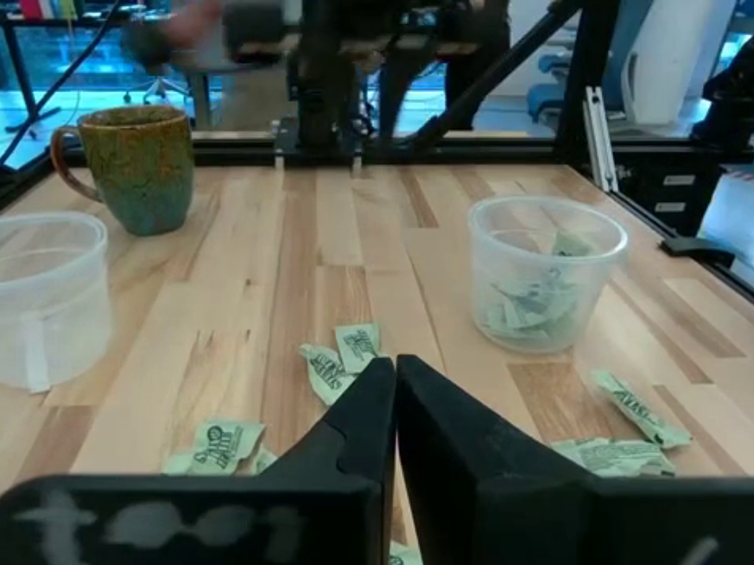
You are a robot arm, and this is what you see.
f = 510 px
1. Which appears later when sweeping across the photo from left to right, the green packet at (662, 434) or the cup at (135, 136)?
the green packet
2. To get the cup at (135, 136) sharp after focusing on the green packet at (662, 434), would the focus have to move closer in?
no
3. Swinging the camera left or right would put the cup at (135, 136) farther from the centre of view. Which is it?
right
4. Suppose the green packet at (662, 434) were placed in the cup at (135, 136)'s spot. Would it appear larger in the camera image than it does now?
no
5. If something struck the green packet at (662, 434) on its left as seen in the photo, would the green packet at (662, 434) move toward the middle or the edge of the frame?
the edge
